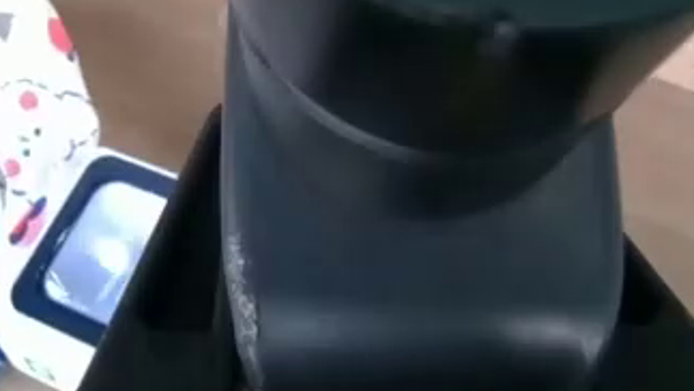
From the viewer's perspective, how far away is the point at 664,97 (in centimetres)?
48.0

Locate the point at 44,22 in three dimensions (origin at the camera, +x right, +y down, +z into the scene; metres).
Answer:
(-0.181, -0.104, 0.401)

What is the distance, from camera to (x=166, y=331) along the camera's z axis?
0.081 m

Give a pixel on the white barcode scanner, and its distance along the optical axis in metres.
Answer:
(82, 261), 0.342 metres

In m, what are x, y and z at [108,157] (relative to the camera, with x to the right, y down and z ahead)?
(-0.128, -0.020, 0.368)

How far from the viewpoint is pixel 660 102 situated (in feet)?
1.571

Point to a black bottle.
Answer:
(435,91)

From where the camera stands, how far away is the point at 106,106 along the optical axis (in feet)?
1.551

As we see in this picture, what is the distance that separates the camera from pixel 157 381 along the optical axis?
7.7 cm

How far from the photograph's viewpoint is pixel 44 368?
32.5 centimetres

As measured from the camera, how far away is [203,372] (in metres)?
0.078

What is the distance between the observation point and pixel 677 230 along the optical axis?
43.3 cm
